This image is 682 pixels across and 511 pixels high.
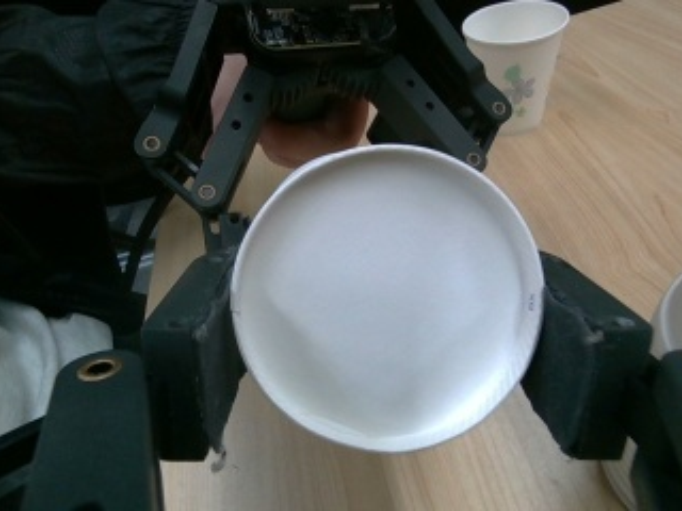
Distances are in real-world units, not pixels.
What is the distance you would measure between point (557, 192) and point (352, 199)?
280 mm

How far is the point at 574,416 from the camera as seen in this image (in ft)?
0.242

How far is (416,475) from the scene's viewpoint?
215 mm

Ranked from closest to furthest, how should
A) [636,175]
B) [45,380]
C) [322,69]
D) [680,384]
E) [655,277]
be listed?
[680,384] < [322,69] < [655,277] < [45,380] < [636,175]

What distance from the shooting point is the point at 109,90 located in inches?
10.45

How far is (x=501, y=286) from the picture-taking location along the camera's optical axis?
0.276 ft

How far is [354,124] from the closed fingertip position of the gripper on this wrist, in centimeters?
12.0

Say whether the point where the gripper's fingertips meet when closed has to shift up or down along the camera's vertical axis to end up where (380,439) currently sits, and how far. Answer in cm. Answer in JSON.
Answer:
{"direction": "down", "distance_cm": 2.6}

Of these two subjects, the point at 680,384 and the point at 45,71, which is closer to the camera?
the point at 680,384

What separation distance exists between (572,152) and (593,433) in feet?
1.048

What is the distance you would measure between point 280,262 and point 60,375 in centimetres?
3.8

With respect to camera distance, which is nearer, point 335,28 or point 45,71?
point 335,28

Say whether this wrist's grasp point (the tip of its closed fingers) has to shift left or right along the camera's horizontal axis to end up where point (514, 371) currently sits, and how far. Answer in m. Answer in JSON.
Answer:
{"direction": "right", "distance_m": 0.023}

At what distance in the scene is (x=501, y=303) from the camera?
8.4cm

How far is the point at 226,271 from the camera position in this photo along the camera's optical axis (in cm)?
8.8

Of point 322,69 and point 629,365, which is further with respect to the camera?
point 322,69

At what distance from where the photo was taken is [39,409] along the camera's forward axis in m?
0.269

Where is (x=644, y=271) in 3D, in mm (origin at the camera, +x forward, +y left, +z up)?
(263, -173, -9)

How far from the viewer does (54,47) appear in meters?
0.265

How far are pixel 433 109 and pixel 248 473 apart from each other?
19.2 centimetres

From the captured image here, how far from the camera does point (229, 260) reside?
0.092 m

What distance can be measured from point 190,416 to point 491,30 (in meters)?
0.388

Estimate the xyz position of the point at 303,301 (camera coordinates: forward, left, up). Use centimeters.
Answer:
(8.4, 0.7, -0.8)

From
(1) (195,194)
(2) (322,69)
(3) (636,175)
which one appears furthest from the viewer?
(3) (636,175)

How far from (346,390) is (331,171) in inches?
1.57

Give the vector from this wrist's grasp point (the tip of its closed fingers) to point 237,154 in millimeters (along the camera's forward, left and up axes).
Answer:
(37, 41, 39)

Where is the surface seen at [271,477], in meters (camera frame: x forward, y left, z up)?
(0.227, 0.034, -0.110)
